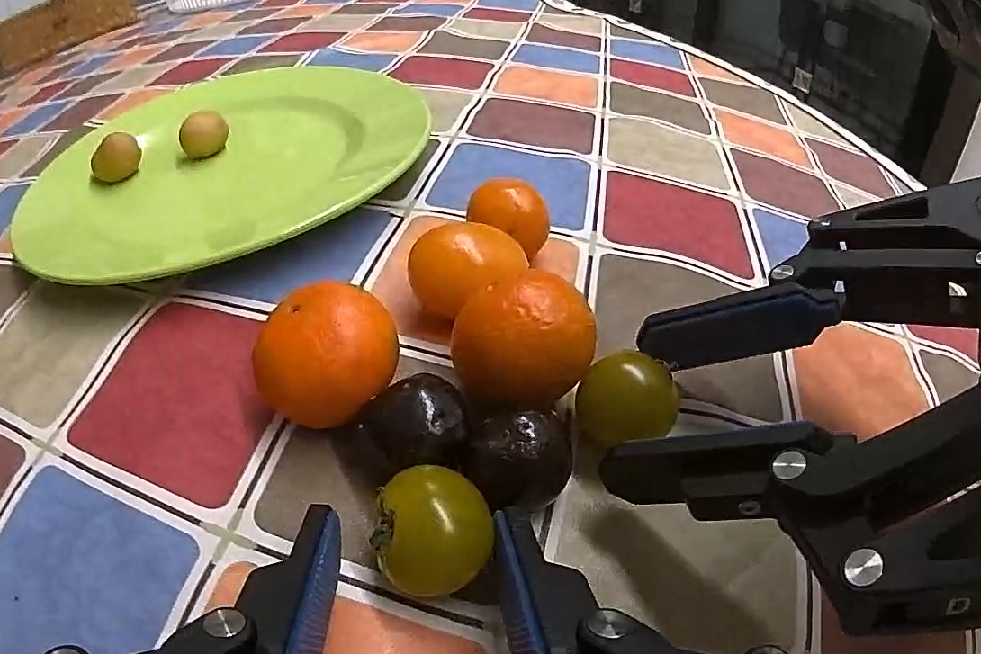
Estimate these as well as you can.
Does `assert z(the green tomato at (433, 517)) >= z(the tan round fruit at (118, 156))` pass, with z the distance along the camera's optical axis?
no

Once the picture is given a quarter turn to the right, is the tan round fruit at (118, 156) positioned higher or lower than the green tomato at (433, 517)?
higher

Under the rule 'ignore the tan round fruit at (118, 156) unless it is the farther of it and the green tomato at (433, 517) from the lens', is the tan round fruit at (118, 156) ignored?
no

